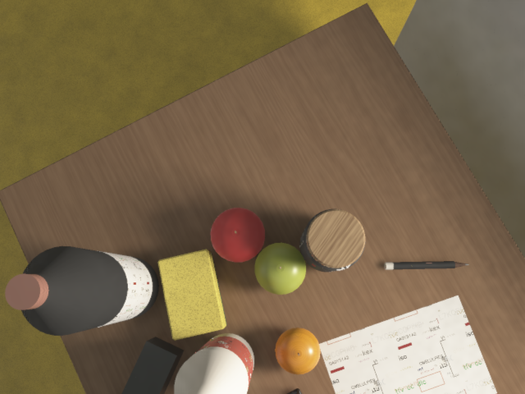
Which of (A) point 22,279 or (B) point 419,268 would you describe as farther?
(B) point 419,268

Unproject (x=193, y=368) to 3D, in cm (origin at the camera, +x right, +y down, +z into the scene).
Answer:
(-7.0, 17.3, 51.3)

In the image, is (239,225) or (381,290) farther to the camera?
(381,290)

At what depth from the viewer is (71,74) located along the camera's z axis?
1.452 m

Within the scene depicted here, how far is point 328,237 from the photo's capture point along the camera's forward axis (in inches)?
24.19

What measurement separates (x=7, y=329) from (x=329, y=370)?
3.278 feet

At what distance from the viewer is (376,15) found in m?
1.456

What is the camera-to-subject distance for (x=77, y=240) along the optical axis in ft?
2.452

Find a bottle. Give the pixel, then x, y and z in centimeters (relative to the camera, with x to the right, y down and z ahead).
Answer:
(82, 290), at (-17.0, 8.8, 47.9)

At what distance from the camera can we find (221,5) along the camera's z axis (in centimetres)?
147.5

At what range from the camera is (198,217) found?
748 mm

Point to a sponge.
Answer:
(192, 294)

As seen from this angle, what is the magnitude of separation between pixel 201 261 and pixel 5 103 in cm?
104.8

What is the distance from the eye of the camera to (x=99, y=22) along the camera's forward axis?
147.6 cm

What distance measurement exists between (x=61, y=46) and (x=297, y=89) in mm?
978

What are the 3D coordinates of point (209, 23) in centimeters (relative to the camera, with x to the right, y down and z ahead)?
(-15.3, -50.2, 146.6)

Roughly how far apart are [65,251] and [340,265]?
309 mm

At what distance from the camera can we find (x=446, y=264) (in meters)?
0.717

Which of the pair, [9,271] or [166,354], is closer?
[166,354]
